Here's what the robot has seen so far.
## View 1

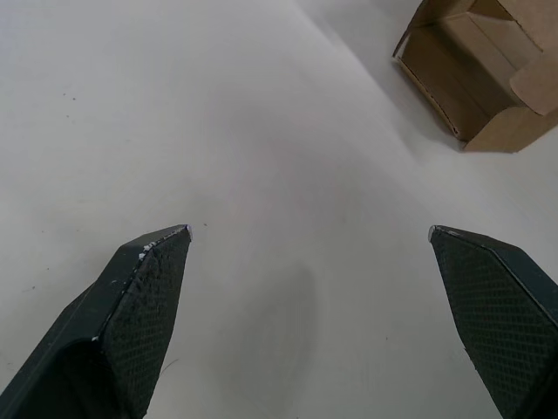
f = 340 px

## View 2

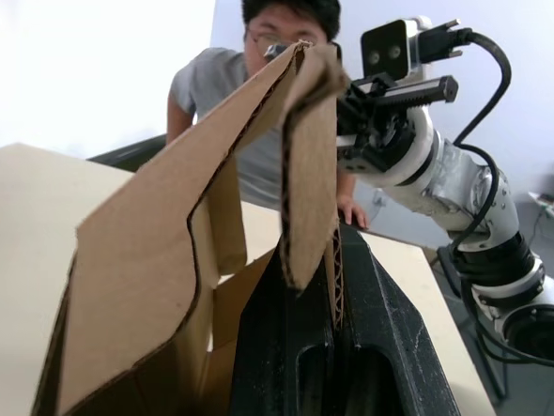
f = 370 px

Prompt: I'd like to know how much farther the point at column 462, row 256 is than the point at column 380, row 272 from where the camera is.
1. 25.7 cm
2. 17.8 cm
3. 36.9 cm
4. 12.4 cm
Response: 1.

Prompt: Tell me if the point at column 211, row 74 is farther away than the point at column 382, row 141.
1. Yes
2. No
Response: 1.

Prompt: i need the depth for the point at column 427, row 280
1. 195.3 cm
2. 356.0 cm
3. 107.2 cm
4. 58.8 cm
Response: 4.

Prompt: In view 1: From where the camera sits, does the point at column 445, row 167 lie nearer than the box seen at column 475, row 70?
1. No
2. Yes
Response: 2.

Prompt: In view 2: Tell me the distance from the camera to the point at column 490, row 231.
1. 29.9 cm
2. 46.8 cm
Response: 1.

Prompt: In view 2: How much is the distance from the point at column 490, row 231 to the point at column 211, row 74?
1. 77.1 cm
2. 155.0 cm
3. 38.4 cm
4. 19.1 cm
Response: 1.

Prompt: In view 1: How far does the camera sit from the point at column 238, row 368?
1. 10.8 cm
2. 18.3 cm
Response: 1.

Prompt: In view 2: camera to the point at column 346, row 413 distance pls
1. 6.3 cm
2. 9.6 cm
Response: 1.

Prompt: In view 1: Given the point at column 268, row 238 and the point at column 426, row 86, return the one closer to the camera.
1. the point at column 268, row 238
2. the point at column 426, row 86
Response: 1.

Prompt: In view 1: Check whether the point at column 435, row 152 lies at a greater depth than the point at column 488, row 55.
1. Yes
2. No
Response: 2.

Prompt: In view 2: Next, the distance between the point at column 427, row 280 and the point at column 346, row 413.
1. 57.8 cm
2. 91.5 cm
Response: 1.

